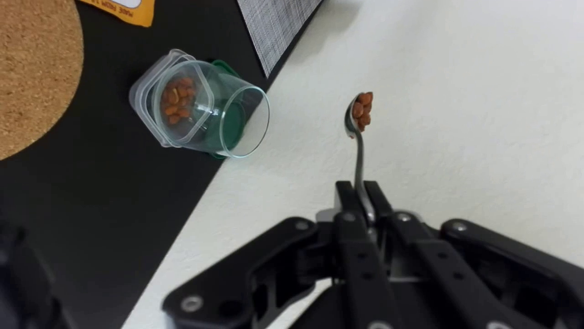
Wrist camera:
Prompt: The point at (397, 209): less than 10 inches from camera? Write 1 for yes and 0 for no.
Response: 0

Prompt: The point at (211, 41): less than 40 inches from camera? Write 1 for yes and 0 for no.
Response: 1

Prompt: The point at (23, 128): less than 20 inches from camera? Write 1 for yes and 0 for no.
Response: 1

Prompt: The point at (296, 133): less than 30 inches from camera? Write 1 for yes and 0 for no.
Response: 1

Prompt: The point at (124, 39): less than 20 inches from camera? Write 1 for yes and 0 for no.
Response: 1

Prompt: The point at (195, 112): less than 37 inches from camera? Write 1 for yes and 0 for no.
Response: 1

